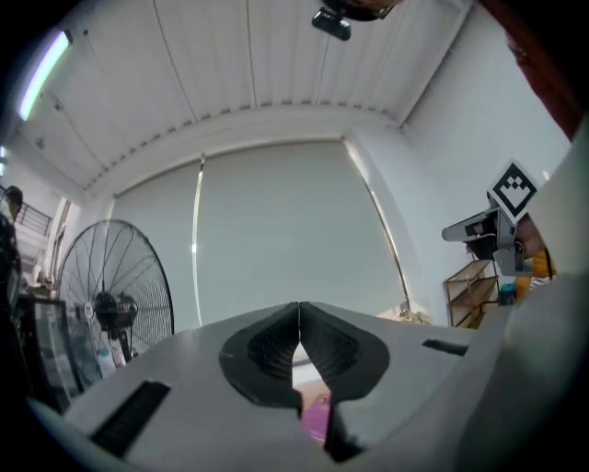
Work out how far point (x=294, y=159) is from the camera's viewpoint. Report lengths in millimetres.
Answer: 1460 mm.
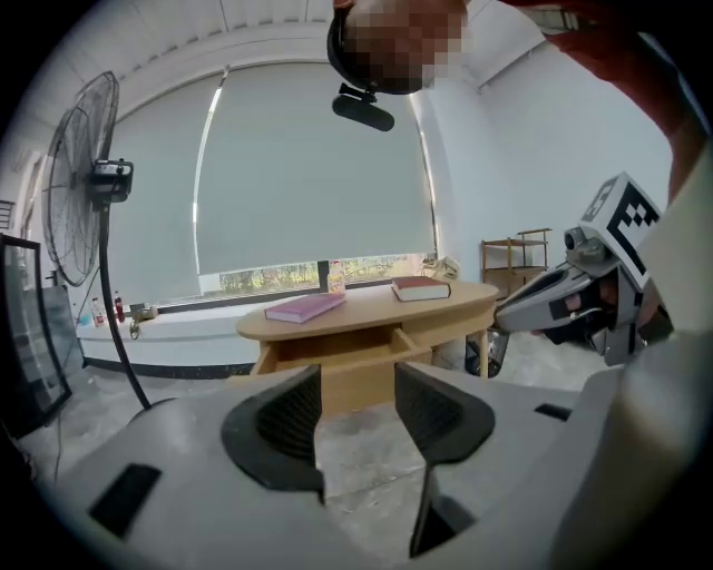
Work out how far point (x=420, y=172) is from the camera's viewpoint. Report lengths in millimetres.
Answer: 1196 mm.
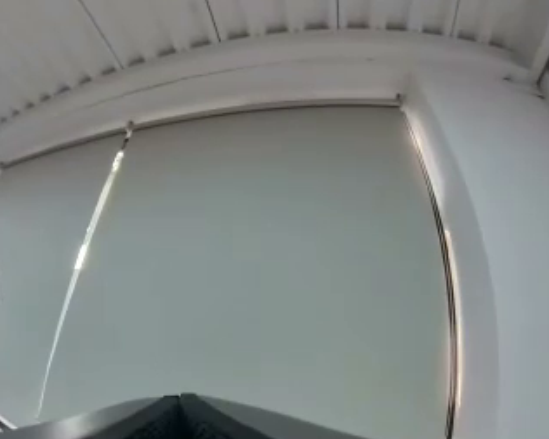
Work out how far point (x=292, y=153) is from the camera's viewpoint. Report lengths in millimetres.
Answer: 1461 mm.
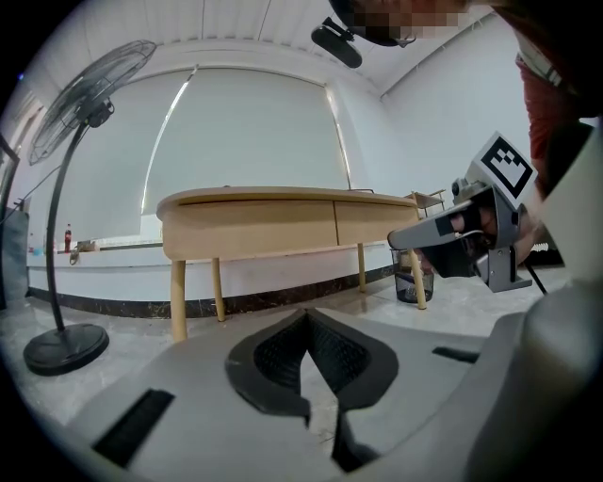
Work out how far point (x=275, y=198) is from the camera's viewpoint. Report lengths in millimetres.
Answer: 315 mm.
